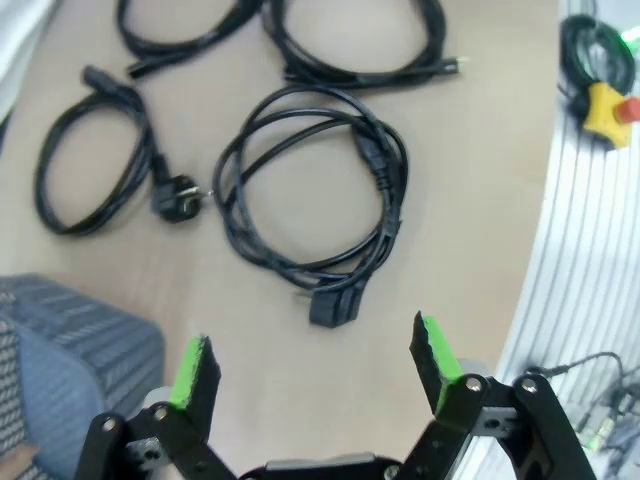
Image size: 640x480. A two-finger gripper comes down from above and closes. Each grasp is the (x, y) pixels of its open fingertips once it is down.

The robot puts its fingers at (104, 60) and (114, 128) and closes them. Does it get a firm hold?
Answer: Yes

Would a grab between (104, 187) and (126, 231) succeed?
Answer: Yes

